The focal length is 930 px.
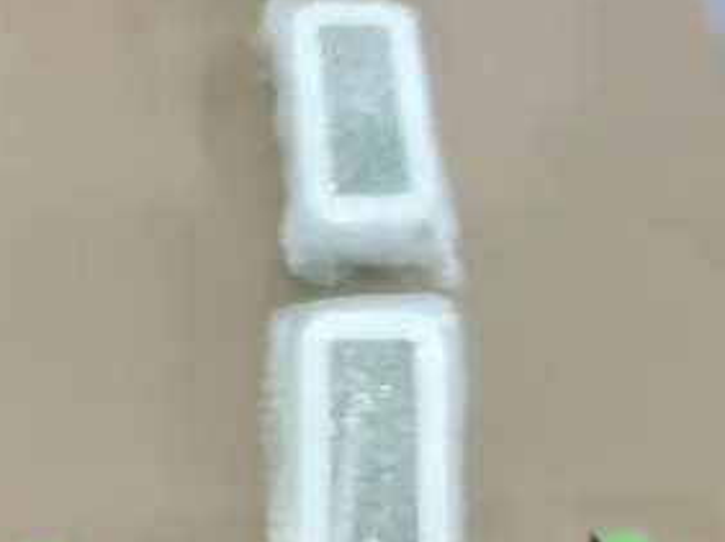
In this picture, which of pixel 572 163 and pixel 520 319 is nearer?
pixel 520 319

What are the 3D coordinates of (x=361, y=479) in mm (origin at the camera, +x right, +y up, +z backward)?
(0, -95, -421)

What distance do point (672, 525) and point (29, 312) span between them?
0.37 metres

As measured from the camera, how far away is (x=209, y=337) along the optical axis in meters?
0.50

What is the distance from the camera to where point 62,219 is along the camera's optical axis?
0.51 meters

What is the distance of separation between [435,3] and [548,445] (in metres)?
0.29

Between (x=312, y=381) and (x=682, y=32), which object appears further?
(x=682, y=32)

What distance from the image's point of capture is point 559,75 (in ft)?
1.93

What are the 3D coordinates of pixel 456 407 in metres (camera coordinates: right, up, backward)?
(0.044, -0.063, -0.433)

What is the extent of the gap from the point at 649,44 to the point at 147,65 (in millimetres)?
332

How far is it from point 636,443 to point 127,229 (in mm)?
309

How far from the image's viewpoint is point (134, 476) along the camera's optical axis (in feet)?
1.53

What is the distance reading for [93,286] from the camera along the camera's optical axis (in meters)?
0.50

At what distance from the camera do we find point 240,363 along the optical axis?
1.622ft

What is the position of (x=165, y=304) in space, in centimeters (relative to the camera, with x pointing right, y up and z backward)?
(-10.6, -1.8, -50.1)

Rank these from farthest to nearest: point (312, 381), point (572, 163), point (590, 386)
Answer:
point (572, 163)
point (590, 386)
point (312, 381)

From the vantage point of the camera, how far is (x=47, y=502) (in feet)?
1.49

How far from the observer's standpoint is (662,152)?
0.58m

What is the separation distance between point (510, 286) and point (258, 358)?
149mm

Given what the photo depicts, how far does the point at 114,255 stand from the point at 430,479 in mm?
216

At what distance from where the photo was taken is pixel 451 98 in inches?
22.51

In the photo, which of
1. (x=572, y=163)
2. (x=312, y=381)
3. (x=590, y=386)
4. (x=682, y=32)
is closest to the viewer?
(x=312, y=381)
